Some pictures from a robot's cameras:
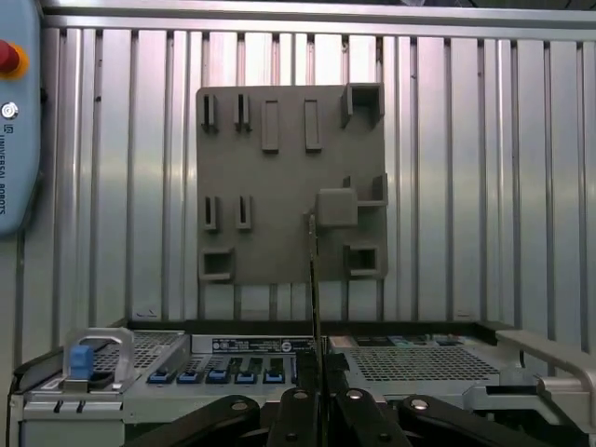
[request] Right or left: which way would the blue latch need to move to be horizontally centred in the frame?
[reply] right
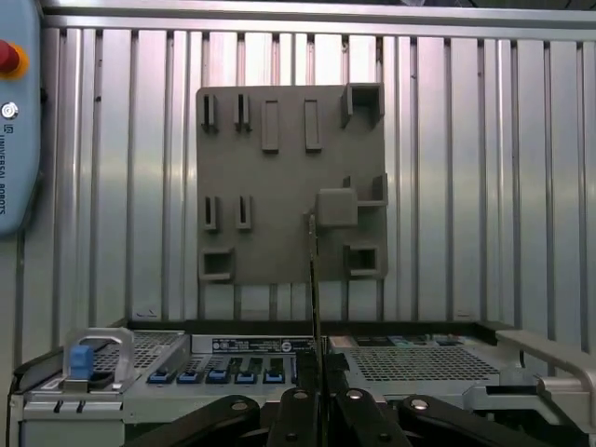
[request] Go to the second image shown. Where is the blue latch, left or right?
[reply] left
